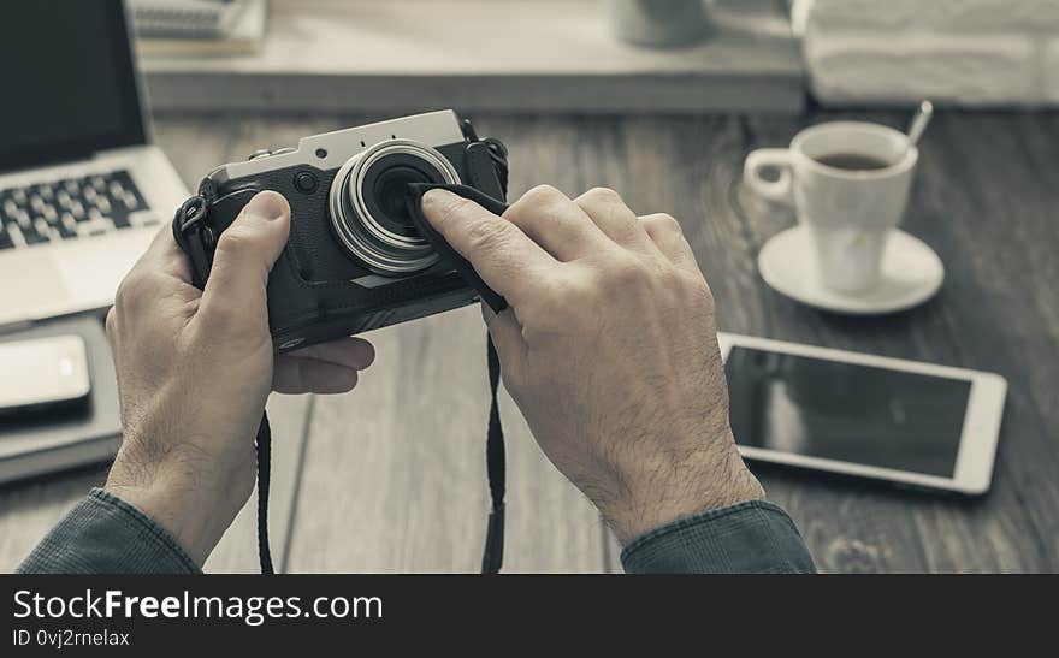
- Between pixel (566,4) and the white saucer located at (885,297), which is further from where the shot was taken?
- Pixel (566,4).
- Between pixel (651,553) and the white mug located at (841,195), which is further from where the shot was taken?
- The white mug located at (841,195).
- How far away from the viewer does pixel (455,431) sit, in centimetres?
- 113.2 cm.
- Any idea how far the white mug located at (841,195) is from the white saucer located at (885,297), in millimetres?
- 75 mm.
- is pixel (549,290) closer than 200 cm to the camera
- Yes.
